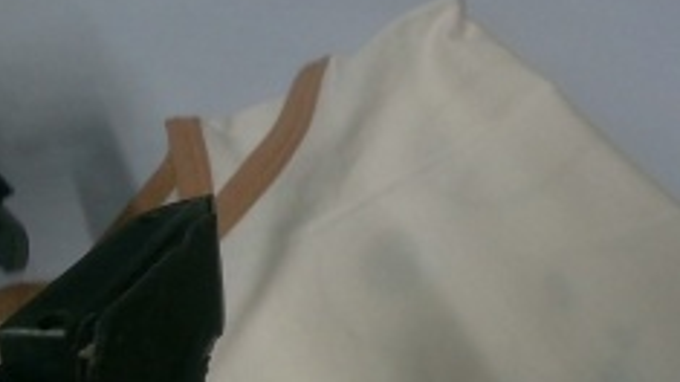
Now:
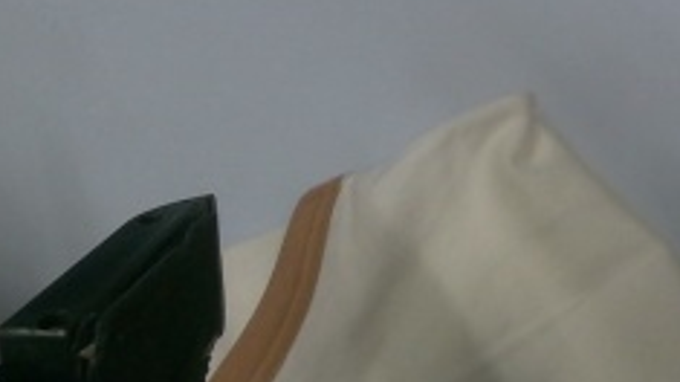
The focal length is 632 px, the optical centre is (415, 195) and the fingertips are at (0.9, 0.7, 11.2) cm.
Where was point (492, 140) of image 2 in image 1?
[435, 25]
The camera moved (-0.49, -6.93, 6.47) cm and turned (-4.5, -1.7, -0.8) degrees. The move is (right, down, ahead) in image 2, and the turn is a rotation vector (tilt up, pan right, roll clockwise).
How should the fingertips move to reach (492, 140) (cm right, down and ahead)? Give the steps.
Same point in image 1: (435, 25)
Lens distortion: small
Without the rotation = (435, 25) rotated by (4.5, 1.7, 0.8) degrees = (457, -29)
Shift in y = -29 - 140 = -169 px
Pixels from centre = -29 - 195 = -224 px
Depth = (focal length * move down - pixels from centre * move ahead) / shift = (632 * (-6.93) - (-224) * 6.47) / (-169) = (-4379.76 - (-1449.28)) / (-169) = -2930.48 / (-169) = 17.3 cm
Right of the camera = (x - centre x) * depth / focal length = (492 - 415) * 17.3 / 632 = 2.1 cm
Down from the camera = (y - centre y) * depth / focal length = (140 - 195) * 17.3 / 632 = -1.5 cm
Offset = (right, down, depth) - fingertips = (2.1, -1.5, 17.3) - (0.9, 0.7, 11.2) = (1.2, -2.2, 6.1) cm
Would closing now pinch that exact spot? no
